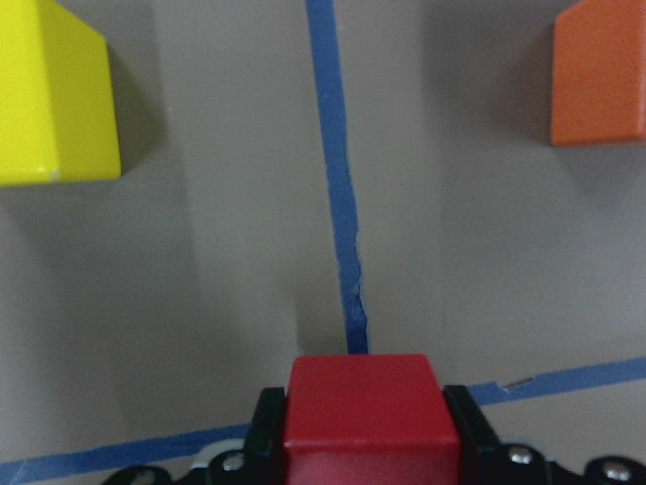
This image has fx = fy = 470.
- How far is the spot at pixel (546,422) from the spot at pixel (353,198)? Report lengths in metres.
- That's roughly 0.126 m.
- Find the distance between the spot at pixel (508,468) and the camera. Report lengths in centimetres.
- That's 10.6 cm.
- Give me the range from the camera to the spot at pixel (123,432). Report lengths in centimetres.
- It's 18.4 cm away.
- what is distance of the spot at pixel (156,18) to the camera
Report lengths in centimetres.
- 16.2 cm, roughly.
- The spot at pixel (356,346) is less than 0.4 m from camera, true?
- yep
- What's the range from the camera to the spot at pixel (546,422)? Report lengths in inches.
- Around 7.8 in.
